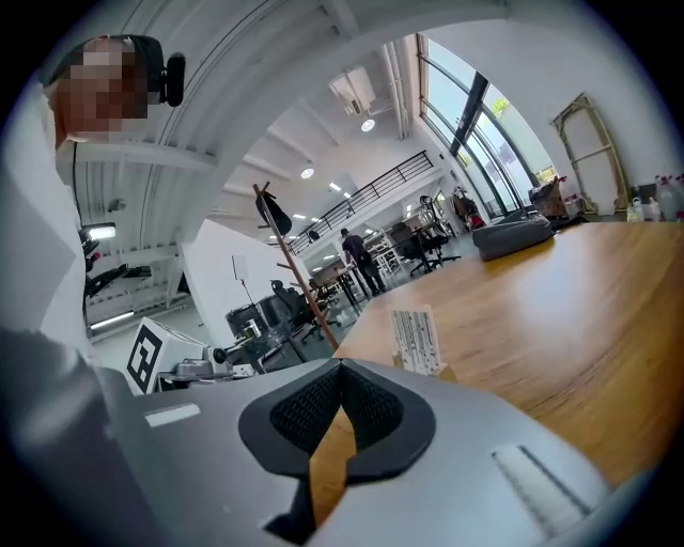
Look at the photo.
What's the distance to the card stand located at (x=417, y=341) from the camera position?
0.20 m
What depth would a depth sensor at the camera report for the spot at (x=243, y=140)?
1.18 m
From where the camera is, is the spot at (x=448, y=371) the more distant one compared to the spot at (x=460, y=375)?
no
does the spot at (x=419, y=165) sit closer to the lens than the spot at (x=471, y=186) does
no
